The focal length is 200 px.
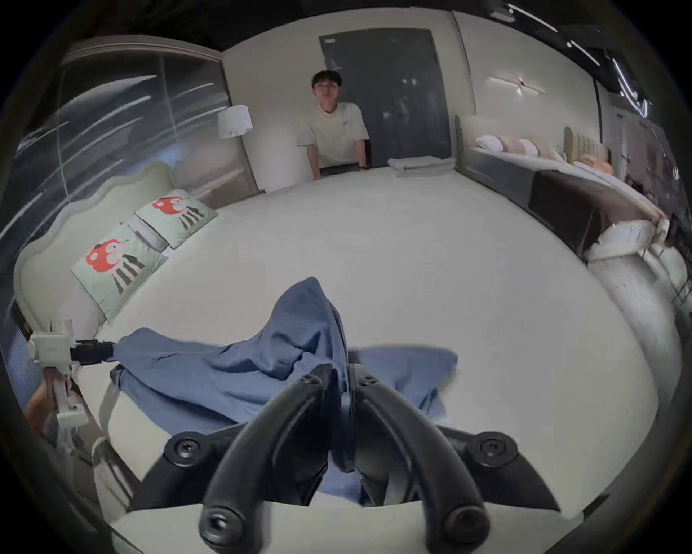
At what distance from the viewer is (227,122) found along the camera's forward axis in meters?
1.451

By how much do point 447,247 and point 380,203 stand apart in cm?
30.9

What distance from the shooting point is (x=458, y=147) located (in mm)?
2105

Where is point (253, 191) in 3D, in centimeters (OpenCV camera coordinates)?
(-127.8, -119.4, 247.6)

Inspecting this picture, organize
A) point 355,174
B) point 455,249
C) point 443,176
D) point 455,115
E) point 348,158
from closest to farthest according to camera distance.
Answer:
1. point 455,249
2. point 443,176
3. point 355,174
4. point 348,158
5. point 455,115

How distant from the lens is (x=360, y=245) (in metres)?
0.421

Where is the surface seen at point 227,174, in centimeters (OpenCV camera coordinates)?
(-141.3, -124.5, 198.6)

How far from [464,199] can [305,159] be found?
7.891 feet

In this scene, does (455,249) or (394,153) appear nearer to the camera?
(455,249)

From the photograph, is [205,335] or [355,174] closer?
[205,335]

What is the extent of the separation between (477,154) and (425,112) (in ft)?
2.836

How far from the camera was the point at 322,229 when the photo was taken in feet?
1.725

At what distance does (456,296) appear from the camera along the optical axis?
0.264 metres

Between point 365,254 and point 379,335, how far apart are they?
7.38 inches

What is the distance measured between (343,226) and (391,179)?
493 millimetres

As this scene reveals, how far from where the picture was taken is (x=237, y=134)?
1.670 meters

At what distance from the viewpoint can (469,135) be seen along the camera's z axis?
6.055 feet

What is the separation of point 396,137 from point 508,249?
8.436ft

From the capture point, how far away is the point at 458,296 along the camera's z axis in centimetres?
26.2

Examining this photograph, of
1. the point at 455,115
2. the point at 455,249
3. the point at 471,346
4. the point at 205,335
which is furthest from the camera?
the point at 455,115

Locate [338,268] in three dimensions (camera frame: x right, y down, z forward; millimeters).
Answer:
(-13, -17, 370)

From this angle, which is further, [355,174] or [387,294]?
[355,174]

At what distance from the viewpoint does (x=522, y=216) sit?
0.404m
